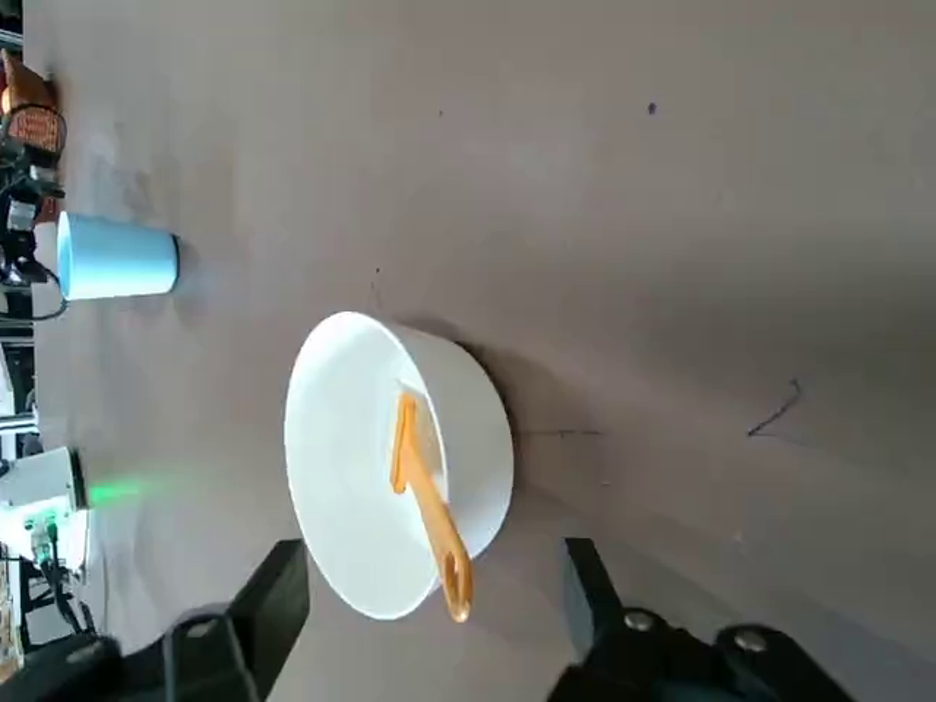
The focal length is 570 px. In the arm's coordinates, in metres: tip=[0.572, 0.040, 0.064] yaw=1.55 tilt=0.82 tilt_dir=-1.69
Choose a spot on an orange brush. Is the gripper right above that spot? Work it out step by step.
Orange brush: at (430, 505)
Spot straight below the gripper: (582, 501)
Offset right in the picture ≈ -0.029 m
Offset up in the picture ≈ 0.002 m
Picture right, in the arm's axes = (cos(yaw), sin(yaw)) = (cos(1.55), sin(1.55)) = (0.021, 1.000)
Picture up, in the arm's axes = (-sin(yaw), cos(yaw)) = (-1.000, 0.021)
Move = offset right × picture right + offset up × picture up = -0.029 × (0.021, 1.000) + 0.002 × (-1.000, 0.021) = (-0.003, -0.029) m
Goal = tip + move = (0.572, 0.040) + (-0.003, -0.029) = (0.569, 0.011) m
Length of the move = √((-0.003)² + (-0.029)²) = 0.029 m
Lined up (within 0.02 m)? 0.029 ≥ 0.02, so no
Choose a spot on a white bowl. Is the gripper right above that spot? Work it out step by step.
White bowl: at (351, 481)
Spot straight below the gripper: (582, 501)
Offset right in the picture ≈ -0.119 m
Offset up in the picture ≈ -0.011 m, ignoring height (the point only appears above the landing spot because of the viewpoint)
Picture right, in the arm's axes = (cos(yaw), sin(yaw)) = (cos(1.55), sin(1.55)) = (0.021, 1.000)
Picture up, in the arm's axes = (-sin(yaw), cos(yaw)) = (-1.000, 0.021)
Move = offset right × picture right + offset up × picture up = -0.119 × (0.021, 1.000) + (-0.011) × (-1.000, 0.021) = (0.009, -0.119) m
Goal = tip + move = (0.572, 0.040) + (0.009, -0.119) = (0.581, -0.079) m
Length of the move = √(0.009² + (-0.119)²) = 0.119 m
Lined up (within 0.02 m)? 0.119 ≥ 0.02, so no
